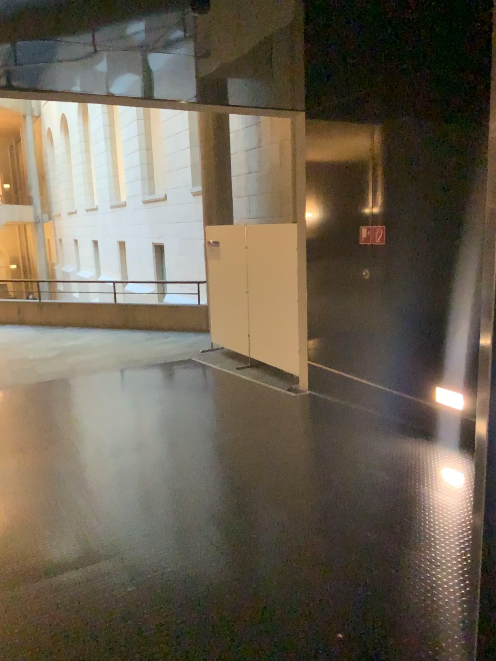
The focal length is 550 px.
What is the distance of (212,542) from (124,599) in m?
0.57

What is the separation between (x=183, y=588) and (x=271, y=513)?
777 millimetres

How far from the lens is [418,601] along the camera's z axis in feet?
7.57

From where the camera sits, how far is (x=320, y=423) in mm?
4656

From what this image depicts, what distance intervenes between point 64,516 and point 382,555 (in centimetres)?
183

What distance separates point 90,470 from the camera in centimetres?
389

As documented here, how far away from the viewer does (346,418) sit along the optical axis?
4773 mm

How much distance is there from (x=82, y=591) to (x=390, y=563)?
143 centimetres

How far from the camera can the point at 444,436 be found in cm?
419

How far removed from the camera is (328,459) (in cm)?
388

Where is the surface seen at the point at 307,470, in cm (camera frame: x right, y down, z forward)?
(41, 99, 371)

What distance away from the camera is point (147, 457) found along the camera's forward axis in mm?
4086

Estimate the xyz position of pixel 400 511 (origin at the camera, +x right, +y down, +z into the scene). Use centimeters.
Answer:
(84, 103, 303)

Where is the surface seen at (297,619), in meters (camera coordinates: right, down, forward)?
(0.20, 1.20, 2.22)

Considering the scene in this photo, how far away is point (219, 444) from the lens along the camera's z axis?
4.27m

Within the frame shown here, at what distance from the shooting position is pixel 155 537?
2977mm
